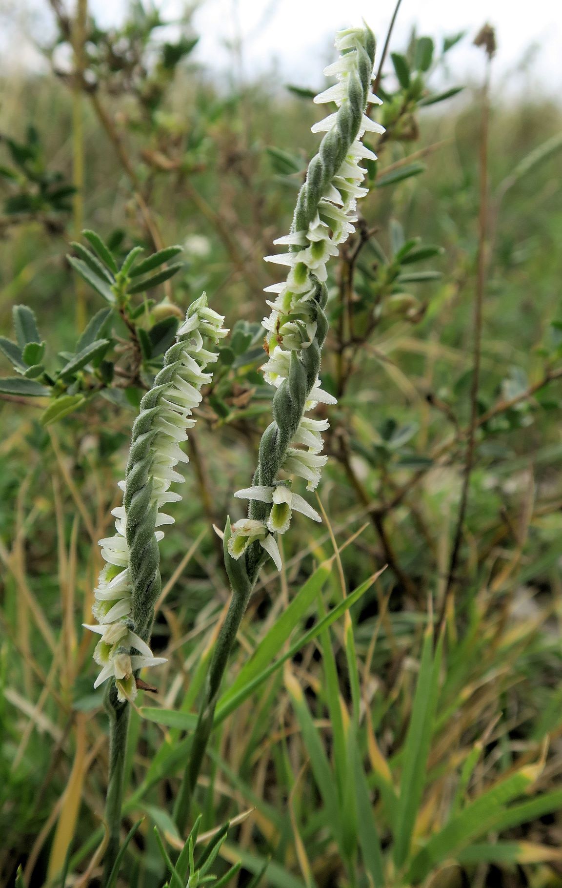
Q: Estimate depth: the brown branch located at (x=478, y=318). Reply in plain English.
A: 22.5cm.
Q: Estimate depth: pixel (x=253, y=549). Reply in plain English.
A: 12.5cm.
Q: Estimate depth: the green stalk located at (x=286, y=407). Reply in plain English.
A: 11.5cm.
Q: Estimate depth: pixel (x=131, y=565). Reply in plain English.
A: 11.9cm.
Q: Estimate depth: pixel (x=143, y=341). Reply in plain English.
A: 17.1cm.
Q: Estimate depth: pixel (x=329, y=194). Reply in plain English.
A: 11.1cm.
